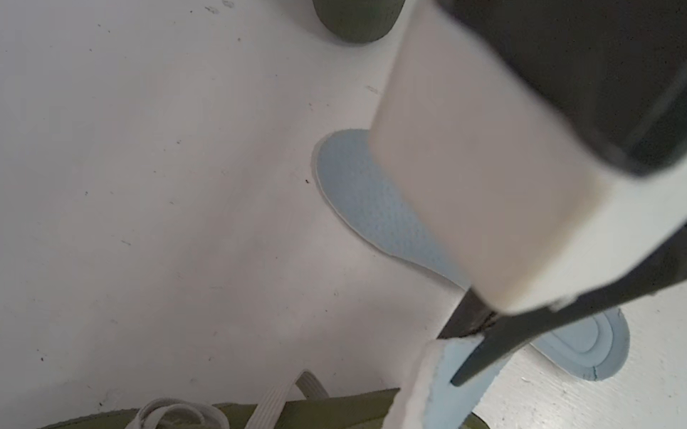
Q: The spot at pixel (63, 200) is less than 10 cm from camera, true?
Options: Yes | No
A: No
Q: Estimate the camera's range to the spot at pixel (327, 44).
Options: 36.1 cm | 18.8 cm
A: 36.1 cm
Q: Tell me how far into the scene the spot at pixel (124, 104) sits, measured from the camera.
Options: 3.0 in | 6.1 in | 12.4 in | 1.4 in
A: 12.4 in
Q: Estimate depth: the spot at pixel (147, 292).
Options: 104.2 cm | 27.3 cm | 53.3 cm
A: 27.3 cm
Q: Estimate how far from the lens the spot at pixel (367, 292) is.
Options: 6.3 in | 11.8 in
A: 11.8 in
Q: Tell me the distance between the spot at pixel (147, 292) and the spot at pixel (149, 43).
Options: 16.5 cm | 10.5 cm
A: 16.5 cm
